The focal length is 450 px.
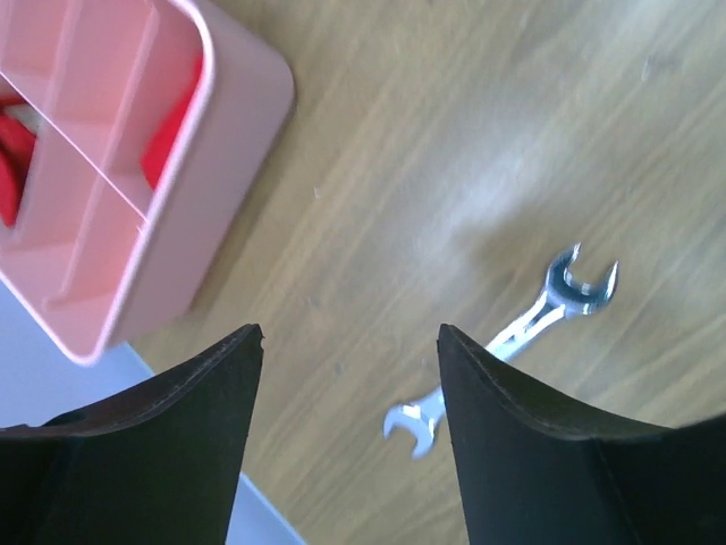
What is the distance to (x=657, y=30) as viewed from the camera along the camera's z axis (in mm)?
192

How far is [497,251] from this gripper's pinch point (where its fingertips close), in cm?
12.6

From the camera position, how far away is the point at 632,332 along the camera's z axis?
0.725 feet

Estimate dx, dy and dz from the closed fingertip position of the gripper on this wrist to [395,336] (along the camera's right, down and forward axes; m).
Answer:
(0.025, 0.018, 0.131)

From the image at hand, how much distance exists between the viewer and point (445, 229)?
9.93 inches

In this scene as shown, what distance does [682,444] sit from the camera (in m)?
0.039

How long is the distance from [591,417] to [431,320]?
0.196m

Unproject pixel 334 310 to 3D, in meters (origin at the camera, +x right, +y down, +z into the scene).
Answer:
(-0.021, 0.022, 0.296)

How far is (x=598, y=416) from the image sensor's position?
0.073m

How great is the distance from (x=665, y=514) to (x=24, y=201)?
38.2cm

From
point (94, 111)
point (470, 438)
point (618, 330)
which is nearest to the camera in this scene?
point (470, 438)

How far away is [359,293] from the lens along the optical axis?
0.935ft

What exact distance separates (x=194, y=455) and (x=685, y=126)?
23.1cm

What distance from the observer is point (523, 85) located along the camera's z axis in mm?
220

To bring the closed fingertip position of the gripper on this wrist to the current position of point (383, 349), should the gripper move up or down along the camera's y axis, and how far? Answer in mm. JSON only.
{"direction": "down", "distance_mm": 27}

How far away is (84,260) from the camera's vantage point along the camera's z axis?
0.303m

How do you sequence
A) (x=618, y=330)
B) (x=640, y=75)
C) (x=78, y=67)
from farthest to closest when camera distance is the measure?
(x=78, y=67), (x=618, y=330), (x=640, y=75)

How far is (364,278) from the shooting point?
0.281m

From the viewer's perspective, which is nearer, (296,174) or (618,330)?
(618,330)

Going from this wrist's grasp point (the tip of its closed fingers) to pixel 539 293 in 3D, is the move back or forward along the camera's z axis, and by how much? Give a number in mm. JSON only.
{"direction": "forward", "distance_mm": 87}

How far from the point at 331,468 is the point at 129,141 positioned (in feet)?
0.843

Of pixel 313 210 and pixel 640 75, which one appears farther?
pixel 313 210

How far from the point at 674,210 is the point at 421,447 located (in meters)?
0.194

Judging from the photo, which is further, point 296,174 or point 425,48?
point 296,174

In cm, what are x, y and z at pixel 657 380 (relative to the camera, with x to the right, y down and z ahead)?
(14.6, 5.2, 22.0)

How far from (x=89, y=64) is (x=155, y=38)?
0.251 feet

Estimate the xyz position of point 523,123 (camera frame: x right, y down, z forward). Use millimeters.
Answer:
(80, -78, 223)
